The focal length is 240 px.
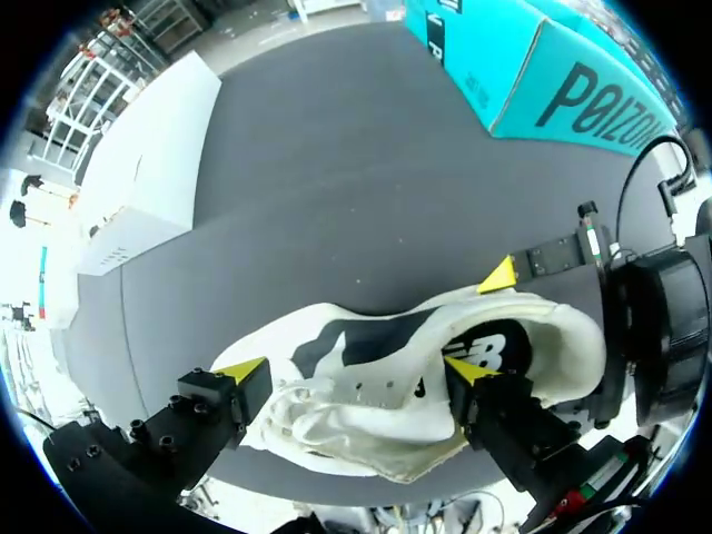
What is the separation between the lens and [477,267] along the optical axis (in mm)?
182

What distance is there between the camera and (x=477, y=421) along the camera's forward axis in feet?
0.213

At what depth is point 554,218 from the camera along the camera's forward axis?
0.172 m

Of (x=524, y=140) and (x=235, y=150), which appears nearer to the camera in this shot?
(x=524, y=140)

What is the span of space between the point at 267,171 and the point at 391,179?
128 millimetres

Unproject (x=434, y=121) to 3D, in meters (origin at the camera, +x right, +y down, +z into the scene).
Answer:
(0.079, -0.157, 0.197)

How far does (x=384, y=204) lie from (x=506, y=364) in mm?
163

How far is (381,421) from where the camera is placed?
0.094 m

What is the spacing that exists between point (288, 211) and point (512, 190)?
0.713 ft

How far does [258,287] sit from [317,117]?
0.632 ft

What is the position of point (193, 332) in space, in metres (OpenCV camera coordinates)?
(-0.192, 0.068, 0.218)

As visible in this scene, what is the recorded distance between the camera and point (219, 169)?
0.752 ft

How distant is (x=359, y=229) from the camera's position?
0.652 ft

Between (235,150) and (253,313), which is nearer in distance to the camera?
(253,313)

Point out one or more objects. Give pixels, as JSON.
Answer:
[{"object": "shoe", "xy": [378, 388]}]

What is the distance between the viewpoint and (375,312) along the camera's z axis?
19.1cm

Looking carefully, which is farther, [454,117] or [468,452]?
[454,117]

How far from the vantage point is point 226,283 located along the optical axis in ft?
0.703
